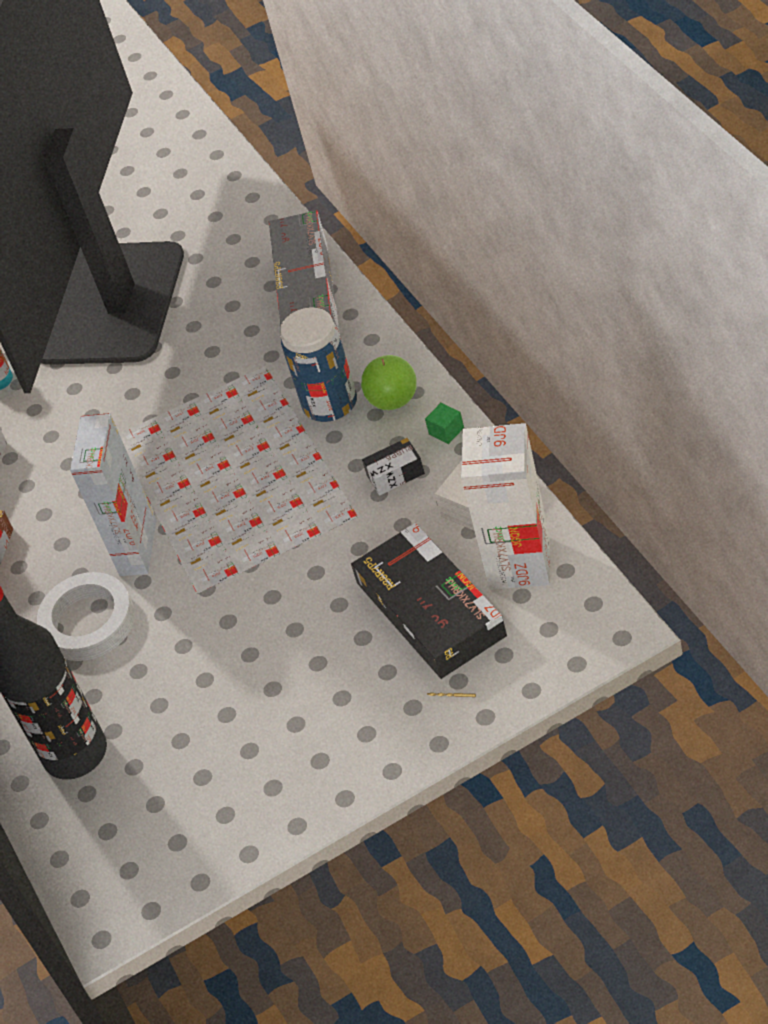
What's the depth to the monitor at (61, 200) (metres)? Number only.

2.62

What's the depth to the jar at (318, 364) (metres)? Number only.

2.50

What's the depth to the box at (506, 506) (metres)? Number only.

2.25

What's the depth to pixel (202, 540) (metres)? Number only.

2.50

